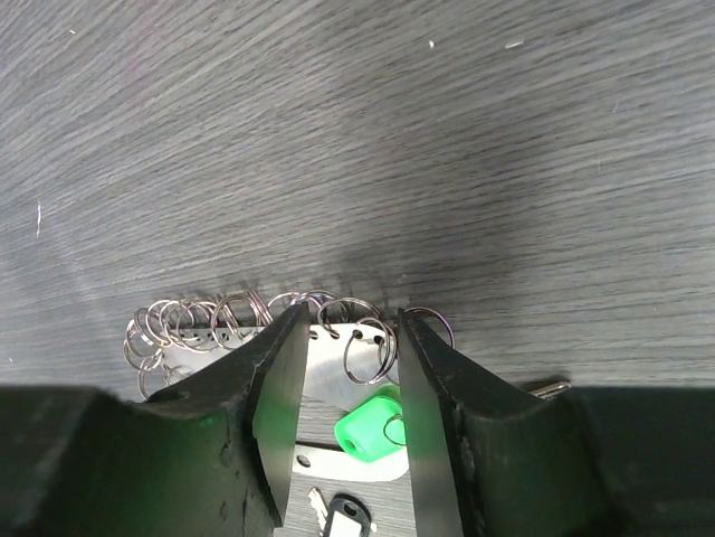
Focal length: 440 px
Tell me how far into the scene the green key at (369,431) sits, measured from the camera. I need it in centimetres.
17.0

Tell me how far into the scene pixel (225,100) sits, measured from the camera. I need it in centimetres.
15.4

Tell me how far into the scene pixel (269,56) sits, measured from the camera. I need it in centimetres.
14.0

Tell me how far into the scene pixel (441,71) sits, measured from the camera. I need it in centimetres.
11.9

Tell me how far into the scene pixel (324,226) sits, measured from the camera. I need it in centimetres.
15.5

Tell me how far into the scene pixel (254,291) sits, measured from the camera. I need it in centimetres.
18.2

